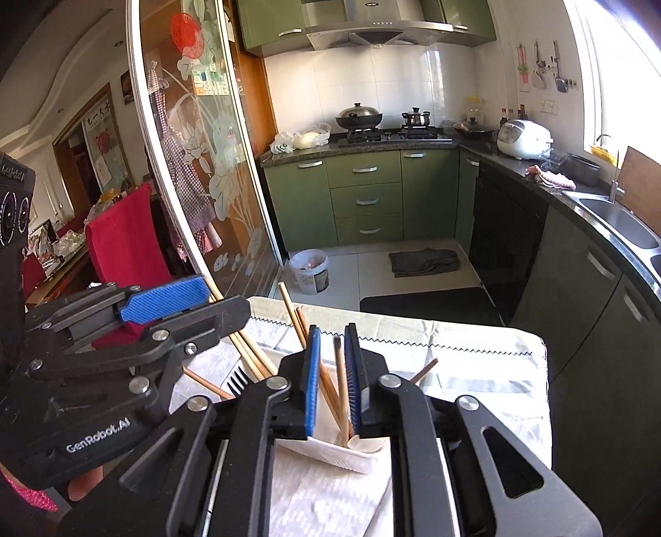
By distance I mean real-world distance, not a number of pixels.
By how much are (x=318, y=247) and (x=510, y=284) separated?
51.89 inches

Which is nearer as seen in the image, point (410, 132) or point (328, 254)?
point (410, 132)

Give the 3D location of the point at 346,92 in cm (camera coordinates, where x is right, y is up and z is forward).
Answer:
(14.1, 139.0, 160.5)

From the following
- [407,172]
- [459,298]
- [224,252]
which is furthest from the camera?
[407,172]

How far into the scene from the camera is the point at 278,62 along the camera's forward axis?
1465 millimetres

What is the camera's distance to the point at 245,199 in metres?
1.337

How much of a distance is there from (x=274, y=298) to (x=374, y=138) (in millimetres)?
1251

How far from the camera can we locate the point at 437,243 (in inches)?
70.14

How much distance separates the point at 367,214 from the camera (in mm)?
1673

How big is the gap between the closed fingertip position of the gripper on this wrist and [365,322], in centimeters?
31.2

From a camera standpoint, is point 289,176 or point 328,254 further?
point 328,254

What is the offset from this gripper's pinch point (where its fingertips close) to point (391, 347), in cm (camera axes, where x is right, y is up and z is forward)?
(9.7, -7.9, 24.8)

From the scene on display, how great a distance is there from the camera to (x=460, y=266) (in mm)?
1560

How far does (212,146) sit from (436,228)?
1.508 m

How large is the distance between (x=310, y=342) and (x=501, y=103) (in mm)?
2063

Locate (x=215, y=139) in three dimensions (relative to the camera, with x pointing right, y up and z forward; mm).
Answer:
(-534, 636, 1005)

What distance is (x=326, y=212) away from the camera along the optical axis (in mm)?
1690

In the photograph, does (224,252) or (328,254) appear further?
(328,254)

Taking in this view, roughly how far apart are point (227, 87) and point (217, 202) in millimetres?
714

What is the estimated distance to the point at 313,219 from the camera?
68.02 inches

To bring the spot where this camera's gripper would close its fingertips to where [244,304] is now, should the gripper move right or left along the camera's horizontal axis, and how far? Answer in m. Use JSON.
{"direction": "left", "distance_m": 0.042}

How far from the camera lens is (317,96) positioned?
1.640 meters

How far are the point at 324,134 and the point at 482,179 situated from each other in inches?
43.11

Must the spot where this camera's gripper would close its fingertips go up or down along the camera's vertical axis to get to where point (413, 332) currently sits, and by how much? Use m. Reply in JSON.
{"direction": "down", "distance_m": 0.061}

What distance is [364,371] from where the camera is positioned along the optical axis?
0.087 m

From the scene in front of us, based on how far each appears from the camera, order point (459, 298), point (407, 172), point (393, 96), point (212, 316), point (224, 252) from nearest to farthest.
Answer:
point (212, 316), point (224, 252), point (459, 298), point (407, 172), point (393, 96)

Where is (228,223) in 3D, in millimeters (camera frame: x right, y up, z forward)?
(-475, 237, 1137)
